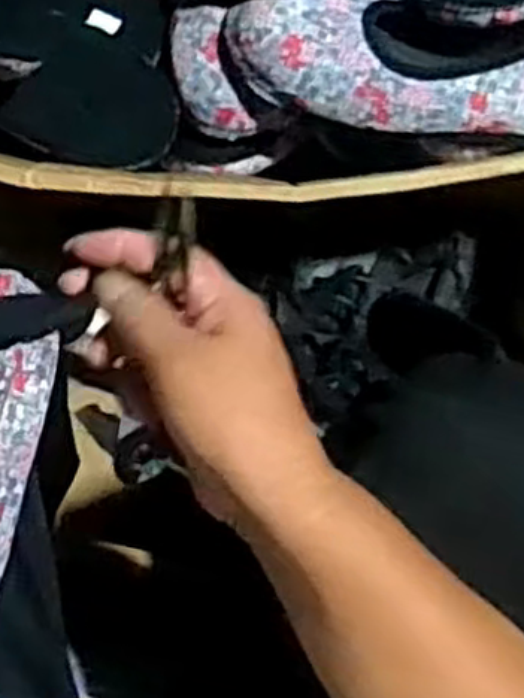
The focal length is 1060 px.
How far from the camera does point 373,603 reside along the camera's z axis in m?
0.405

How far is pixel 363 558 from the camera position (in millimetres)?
408

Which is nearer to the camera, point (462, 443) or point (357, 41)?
point (462, 443)

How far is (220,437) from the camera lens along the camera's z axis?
0.411 m

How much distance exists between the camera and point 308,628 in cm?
43.0

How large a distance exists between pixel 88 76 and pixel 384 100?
206mm

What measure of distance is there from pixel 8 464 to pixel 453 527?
0.636ft

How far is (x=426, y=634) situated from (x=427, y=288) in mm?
516

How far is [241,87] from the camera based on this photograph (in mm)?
725

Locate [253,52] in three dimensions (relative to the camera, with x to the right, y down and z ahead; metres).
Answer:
(-0.006, -0.195, 0.697)

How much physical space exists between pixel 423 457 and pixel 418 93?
316 mm

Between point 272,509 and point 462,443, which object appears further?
point 462,443

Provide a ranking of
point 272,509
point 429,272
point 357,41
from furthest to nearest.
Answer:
point 429,272 > point 357,41 > point 272,509

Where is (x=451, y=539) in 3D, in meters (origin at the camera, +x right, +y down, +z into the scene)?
(0.082, 0.083, 0.473)

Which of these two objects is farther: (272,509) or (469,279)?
(469,279)

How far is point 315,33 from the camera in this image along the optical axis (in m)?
0.697

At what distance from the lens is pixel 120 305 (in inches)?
17.28

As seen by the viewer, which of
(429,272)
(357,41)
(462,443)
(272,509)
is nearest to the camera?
(272,509)

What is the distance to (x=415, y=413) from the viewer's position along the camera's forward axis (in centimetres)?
48.2

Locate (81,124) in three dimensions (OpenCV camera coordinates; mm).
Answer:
(-128, -160, 745)

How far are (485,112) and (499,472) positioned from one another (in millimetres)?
337

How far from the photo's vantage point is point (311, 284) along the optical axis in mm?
886

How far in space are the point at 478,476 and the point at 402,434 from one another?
1.49 inches
